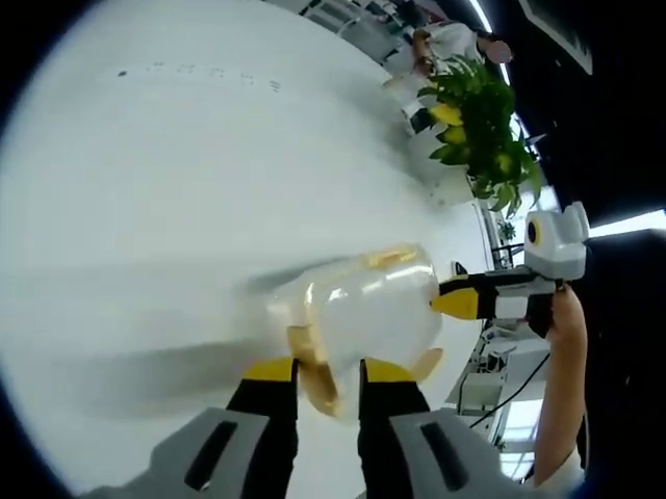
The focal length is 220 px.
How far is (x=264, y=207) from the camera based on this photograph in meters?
0.187

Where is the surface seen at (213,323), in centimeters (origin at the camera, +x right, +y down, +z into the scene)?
(-8.3, 4.7, 13.8)

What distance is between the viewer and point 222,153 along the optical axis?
166 millimetres

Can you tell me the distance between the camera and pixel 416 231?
0.381 metres

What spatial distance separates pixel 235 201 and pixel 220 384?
14.7cm

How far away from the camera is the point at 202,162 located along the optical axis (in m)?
0.152

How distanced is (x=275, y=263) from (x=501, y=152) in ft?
1.445

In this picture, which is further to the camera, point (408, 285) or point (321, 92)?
point (321, 92)

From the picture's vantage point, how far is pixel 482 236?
1.038m

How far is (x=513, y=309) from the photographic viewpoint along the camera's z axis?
5.41 inches

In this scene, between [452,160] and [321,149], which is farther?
[452,160]

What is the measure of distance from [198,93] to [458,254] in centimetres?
67.5

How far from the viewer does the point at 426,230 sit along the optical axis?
16.30 inches

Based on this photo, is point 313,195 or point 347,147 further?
point 347,147

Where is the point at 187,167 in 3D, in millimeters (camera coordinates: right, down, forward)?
(-116, -75, 143)

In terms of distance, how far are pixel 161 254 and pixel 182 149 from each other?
9.3cm

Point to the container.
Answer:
(358, 313)

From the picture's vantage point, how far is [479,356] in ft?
9.037
